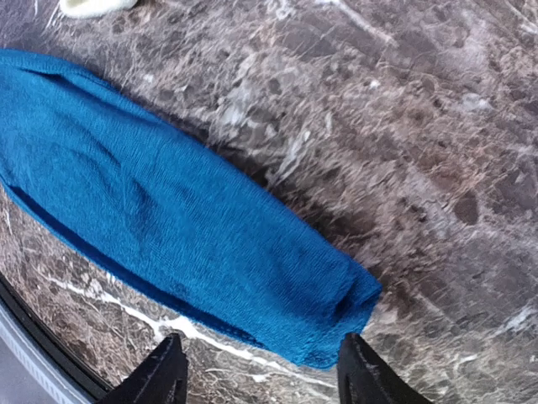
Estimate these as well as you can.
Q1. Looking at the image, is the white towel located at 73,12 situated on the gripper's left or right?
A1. The white towel located at 73,12? left.

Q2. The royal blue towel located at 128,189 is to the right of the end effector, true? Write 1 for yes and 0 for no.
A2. 0

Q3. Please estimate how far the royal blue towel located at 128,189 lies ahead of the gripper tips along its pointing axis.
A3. About 8.1 cm.

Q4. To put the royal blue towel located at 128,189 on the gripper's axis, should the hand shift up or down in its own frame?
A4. It's up.

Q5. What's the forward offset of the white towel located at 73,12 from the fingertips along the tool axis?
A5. Close to 11.9 cm.

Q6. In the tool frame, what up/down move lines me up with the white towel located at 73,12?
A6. Move 14.6 cm up.

